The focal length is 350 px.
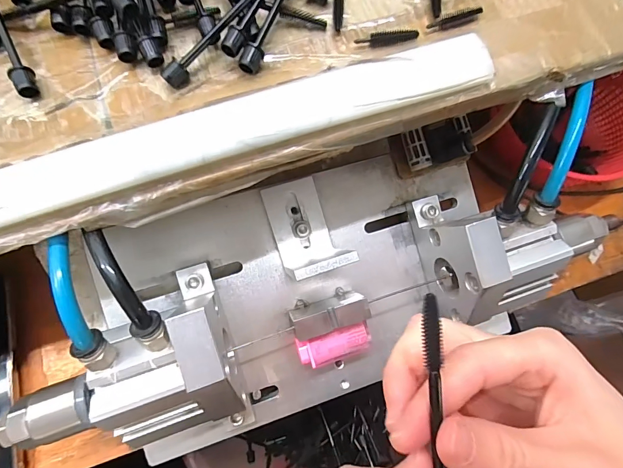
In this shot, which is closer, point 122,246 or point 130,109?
point 130,109

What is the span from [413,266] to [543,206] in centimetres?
9.1

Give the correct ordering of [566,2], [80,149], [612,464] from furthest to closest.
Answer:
[566,2], [80,149], [612,464]

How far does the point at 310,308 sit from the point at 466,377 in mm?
129

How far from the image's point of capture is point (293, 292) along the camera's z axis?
0.250 metres

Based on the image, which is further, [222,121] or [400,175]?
[400,175]

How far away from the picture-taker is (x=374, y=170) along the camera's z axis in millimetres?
261

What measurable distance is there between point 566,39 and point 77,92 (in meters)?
0.265

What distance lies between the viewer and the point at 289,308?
249 mm

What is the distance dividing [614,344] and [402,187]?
1.818 feet

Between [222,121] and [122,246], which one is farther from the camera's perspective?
[122,246]

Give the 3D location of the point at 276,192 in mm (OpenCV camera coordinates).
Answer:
(-24, -28, 242)

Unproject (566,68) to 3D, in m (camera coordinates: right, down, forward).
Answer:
(0.137, -0.089, 0.191)

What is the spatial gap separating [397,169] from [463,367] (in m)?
0.161

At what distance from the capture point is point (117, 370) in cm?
17.8

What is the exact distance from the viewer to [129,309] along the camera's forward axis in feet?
0.544

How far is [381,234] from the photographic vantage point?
0.261 metres

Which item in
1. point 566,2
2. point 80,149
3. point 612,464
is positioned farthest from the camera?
point 566,2

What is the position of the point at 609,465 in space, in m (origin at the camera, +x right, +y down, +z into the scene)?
(0.102, 0.080, 0.123)

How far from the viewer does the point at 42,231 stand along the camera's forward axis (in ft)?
0.523

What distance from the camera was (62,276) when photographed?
0.163m

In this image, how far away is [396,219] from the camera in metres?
0.263

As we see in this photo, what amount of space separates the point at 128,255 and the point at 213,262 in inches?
2.09
